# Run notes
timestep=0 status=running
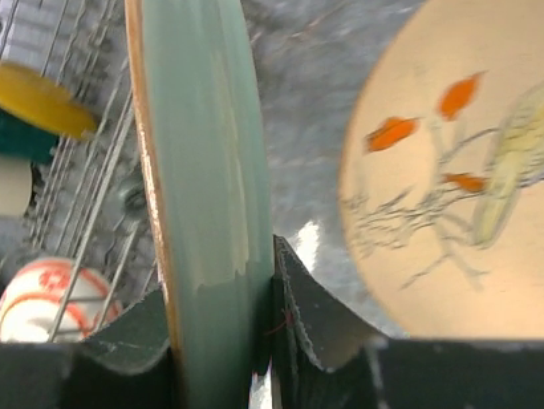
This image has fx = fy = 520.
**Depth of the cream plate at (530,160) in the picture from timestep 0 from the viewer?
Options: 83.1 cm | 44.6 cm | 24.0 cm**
24.0 cm

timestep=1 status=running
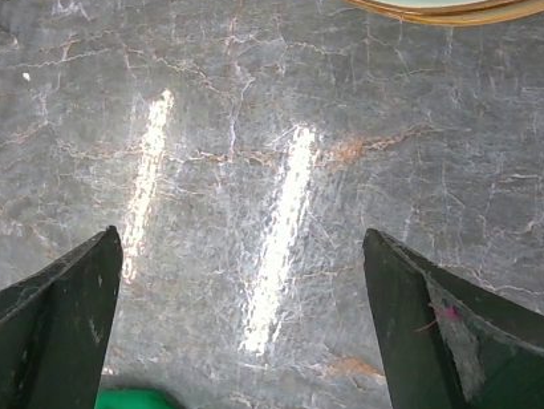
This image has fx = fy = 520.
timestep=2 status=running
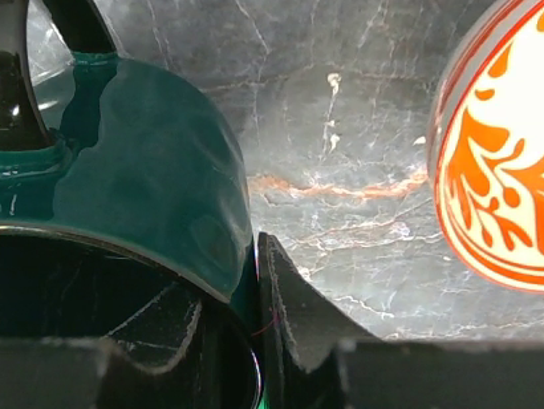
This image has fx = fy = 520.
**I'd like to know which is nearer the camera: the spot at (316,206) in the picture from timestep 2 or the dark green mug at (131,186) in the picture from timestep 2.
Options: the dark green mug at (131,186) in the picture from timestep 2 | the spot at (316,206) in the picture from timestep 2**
the dark green mug at (131,186) in the picture from timestep 2

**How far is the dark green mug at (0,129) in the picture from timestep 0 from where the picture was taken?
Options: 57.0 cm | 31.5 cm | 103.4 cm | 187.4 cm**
57.0 cm

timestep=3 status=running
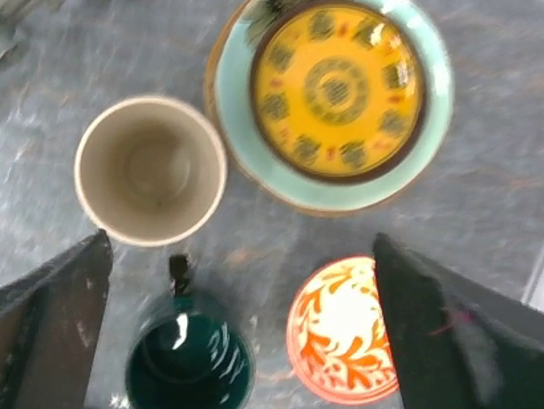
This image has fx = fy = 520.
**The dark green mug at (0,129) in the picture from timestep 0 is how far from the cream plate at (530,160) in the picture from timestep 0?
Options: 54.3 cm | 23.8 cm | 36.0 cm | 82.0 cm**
54.3 cm

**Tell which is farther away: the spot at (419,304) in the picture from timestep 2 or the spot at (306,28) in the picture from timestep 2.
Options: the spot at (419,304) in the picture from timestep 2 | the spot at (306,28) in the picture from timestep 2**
the spot at (419,304) in the picture from timestep 2

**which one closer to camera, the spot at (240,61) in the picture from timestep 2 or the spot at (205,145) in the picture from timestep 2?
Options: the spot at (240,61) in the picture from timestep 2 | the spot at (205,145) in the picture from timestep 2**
the spot at (205,145) in the picture from timestep 2

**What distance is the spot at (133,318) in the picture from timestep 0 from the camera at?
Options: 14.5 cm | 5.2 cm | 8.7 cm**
8.7 cm

